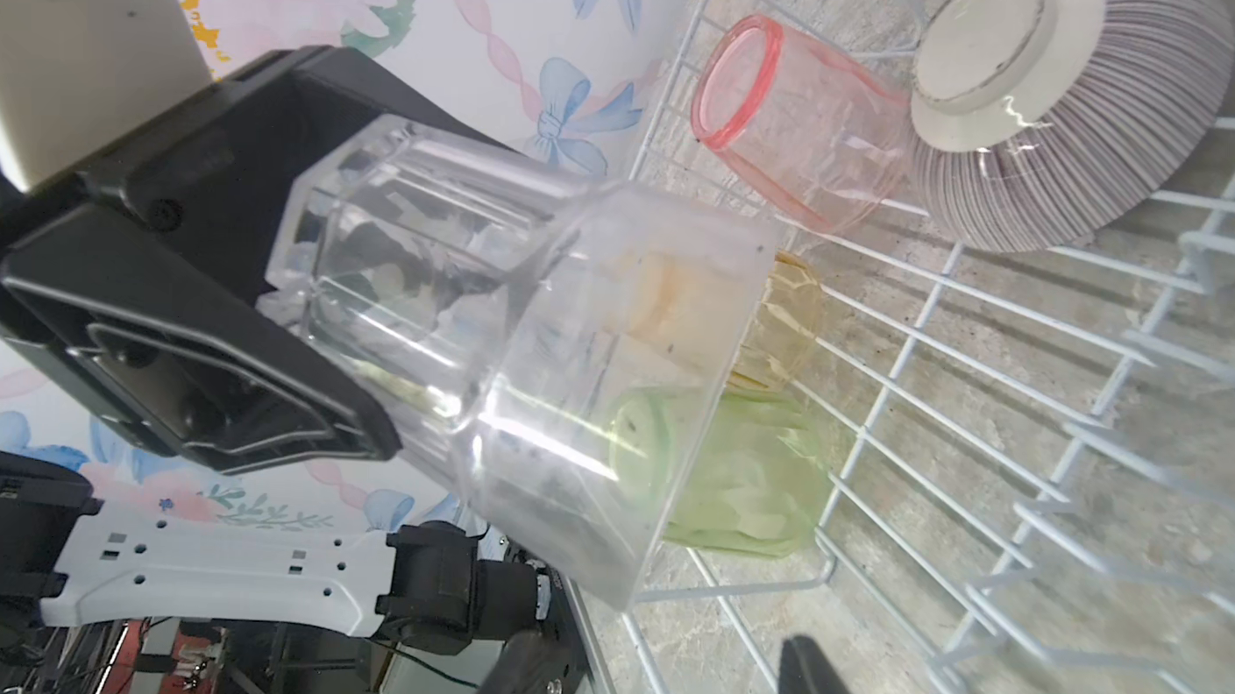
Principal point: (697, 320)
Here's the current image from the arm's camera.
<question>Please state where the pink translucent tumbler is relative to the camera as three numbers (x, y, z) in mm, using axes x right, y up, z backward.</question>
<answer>(66, 94, -277)</answer>
